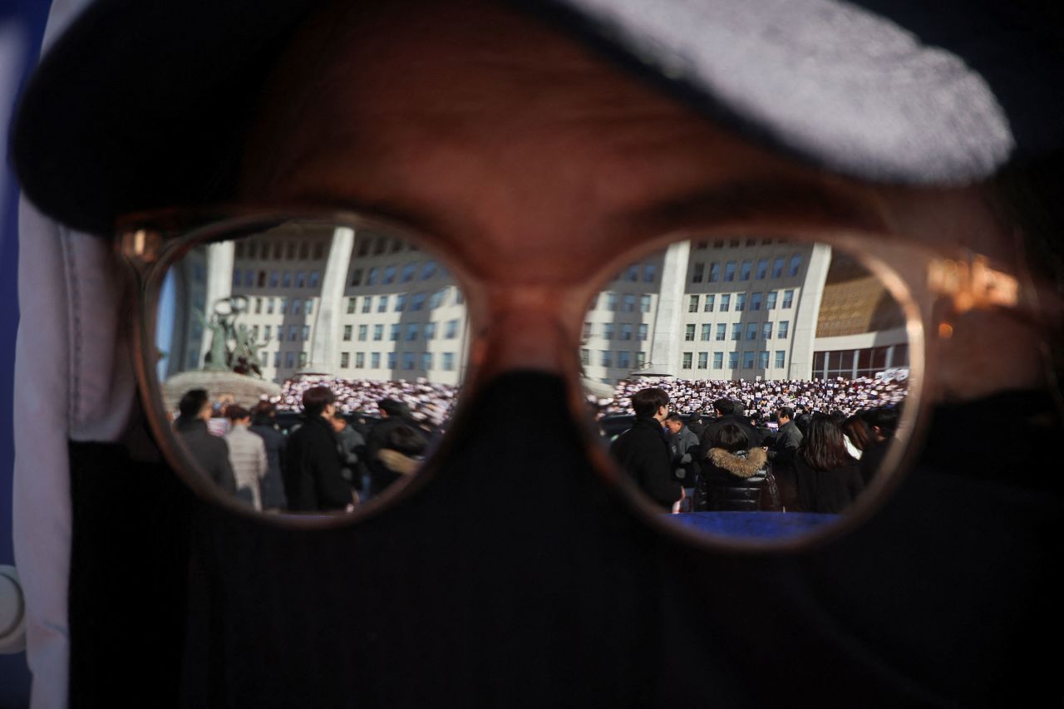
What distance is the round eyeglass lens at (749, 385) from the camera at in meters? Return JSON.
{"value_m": 0.138}
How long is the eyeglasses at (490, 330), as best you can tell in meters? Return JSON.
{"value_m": 0.138}
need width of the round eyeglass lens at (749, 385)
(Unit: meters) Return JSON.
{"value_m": 0.050}
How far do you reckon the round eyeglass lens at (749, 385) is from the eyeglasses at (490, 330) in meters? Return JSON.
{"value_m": 0.040}
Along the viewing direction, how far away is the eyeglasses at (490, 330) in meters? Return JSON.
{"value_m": 0.145}
